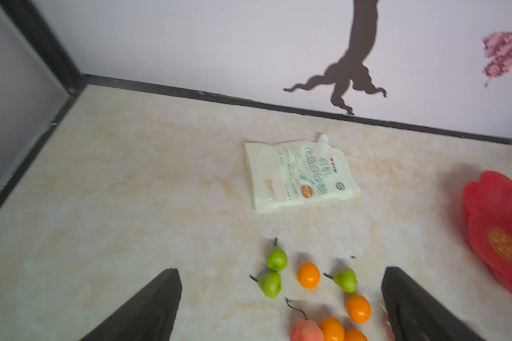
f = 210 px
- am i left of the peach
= yes
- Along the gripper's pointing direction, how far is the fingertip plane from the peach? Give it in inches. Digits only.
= 3.1
